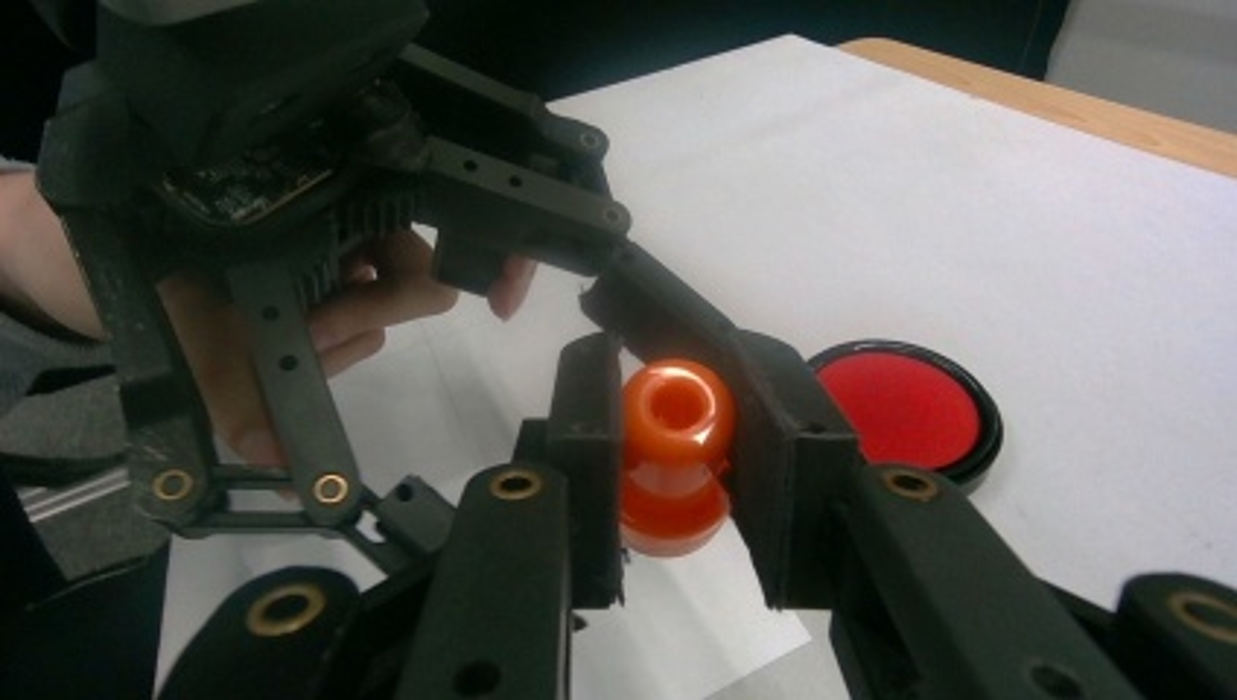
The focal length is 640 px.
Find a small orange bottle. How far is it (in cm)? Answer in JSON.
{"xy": [675, 398], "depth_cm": 9.4}
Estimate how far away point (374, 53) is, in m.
0.10
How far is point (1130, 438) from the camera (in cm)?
21.0
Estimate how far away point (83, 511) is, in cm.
110.6
